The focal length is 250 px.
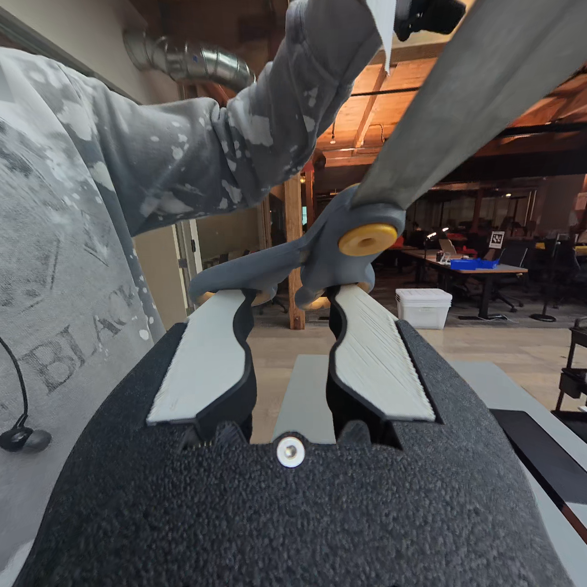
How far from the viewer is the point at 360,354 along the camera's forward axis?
0.080 metres

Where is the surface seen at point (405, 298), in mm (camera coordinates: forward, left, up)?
(2945, -1336, -60)

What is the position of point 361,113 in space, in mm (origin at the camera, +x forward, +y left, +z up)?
(4929, -1368, 3607)

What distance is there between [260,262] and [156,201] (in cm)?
29.2

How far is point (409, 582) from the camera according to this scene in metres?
0.037

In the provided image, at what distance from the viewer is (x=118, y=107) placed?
27.4cm

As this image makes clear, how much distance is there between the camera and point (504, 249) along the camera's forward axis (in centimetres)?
383.0

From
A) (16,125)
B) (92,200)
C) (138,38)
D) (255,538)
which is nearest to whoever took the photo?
(255,538)

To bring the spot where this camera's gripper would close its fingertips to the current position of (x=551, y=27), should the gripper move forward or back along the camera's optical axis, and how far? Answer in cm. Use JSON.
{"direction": "back", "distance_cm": 11.1}

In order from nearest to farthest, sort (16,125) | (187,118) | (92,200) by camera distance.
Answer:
(16,125) < (92,200) < (187,118)

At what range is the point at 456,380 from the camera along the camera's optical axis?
7.2cm

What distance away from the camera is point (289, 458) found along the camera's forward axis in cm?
5.2

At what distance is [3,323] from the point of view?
15.1 cm

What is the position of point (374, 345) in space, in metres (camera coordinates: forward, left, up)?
(0.083, -0.027, -0.018)

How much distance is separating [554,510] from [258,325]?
312.7cm

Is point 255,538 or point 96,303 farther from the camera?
point 96,303

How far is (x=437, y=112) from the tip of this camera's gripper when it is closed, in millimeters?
106

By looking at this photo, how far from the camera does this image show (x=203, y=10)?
94.77 inches

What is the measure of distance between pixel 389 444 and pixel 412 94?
5806 millimetres

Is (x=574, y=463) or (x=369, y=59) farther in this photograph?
(x=574, y=463)

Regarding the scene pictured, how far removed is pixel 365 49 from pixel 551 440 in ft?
2.947

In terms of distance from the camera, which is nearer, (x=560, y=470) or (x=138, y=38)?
(x=560, y=470)

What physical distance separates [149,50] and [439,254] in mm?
4230

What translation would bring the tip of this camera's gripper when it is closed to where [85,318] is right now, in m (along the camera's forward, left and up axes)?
(0.046, 0.168, -0.034)

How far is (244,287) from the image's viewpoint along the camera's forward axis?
112 millimetres

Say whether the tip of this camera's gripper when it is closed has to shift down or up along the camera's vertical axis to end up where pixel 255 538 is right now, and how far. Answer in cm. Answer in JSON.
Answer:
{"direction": "down", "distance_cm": 5.5}

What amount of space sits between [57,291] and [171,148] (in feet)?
0.704
